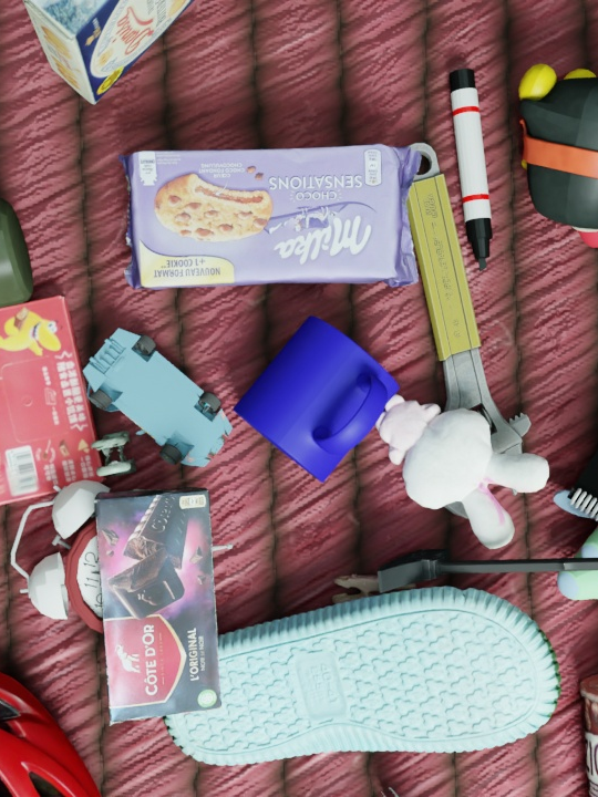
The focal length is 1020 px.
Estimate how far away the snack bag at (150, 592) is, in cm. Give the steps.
Edges: (151, 491), (166, 715)
True size ~ 14.7 cm
Size in the image = sqrt((166 - 151)**2 + (715 - 491)**2) = 225 px
Distance from the camera = focal length * true size / size in the image = 1020 * 14.7 / 225 = 66.6 cm
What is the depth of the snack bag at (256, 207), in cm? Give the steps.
Edges: (128, 219), (407, 215)
True size ~ 19.3 cm
Size in the image = sqrt((407 - 128)**2 + (219 - 215)**2) = 279 px
Distance from the camera = focal length * true size / size in the image = 1020 * 19.3 / 279 = 70.6 cm
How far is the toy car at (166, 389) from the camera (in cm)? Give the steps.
Edges: (96, 351), (218, 453)
True size ~ 11.0 cm
Size in the image = sqrt((218 - 96)**2 + (453 - 351)**2) = 159 px
Distance from the camera = focal length * true size / size in the image = 1020 * 11.0 / 159 = 70.6 cm
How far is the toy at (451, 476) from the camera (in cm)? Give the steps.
Edges: (389, 399), (535, 492)
True size ~ 12.1 cm
Size in the image = sqrt((535 - 389)**2 + (492 - 399)**2) = 173 px
Distance from the camera = focal length * true size / size in the image = 1020 * 12.1 / 173 = 71.3 cm
